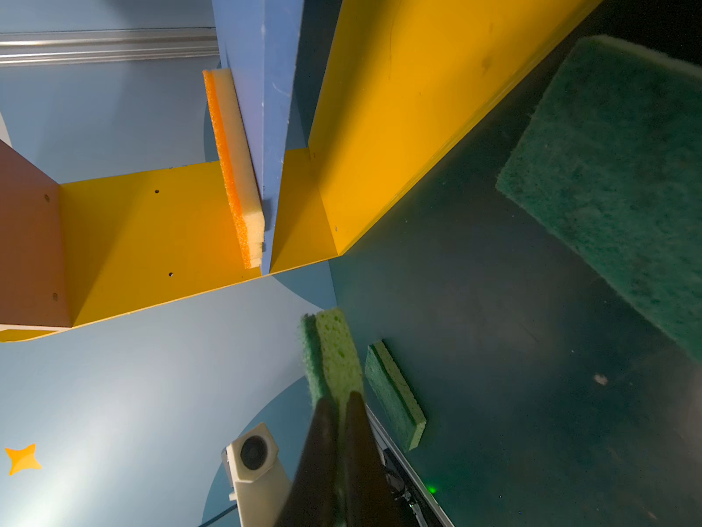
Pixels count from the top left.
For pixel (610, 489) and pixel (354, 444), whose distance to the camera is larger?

pixel (610, 489)

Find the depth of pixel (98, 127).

19.7 in

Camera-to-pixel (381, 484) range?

2.6 in

